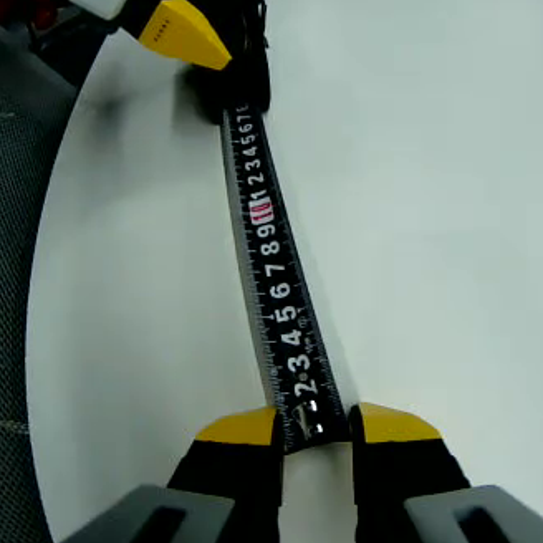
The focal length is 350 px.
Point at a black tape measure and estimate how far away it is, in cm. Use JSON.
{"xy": [290, 350], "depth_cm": 12.3}
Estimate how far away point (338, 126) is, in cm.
20.1
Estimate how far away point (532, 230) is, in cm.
16.2
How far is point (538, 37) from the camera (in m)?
0.278
